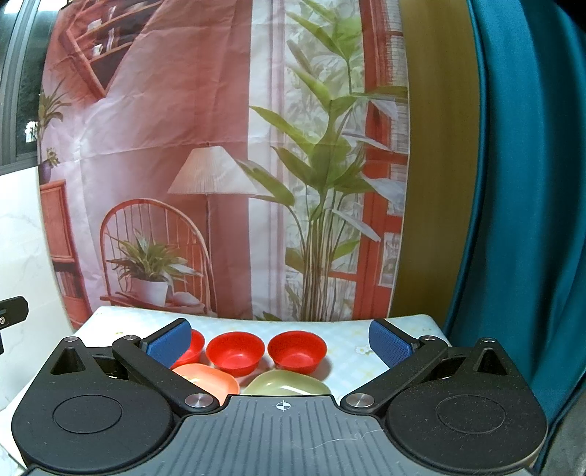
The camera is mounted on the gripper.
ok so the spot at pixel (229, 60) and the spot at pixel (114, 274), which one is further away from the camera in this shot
spot at pixel (114, 274)
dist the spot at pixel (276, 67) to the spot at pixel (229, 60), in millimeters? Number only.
122
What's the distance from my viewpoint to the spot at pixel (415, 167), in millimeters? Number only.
601
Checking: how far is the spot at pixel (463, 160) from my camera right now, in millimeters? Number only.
573
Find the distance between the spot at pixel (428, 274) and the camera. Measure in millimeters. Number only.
692
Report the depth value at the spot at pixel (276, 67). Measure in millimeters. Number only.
549
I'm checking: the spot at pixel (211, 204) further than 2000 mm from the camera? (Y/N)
N.
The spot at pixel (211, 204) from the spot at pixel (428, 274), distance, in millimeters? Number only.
624
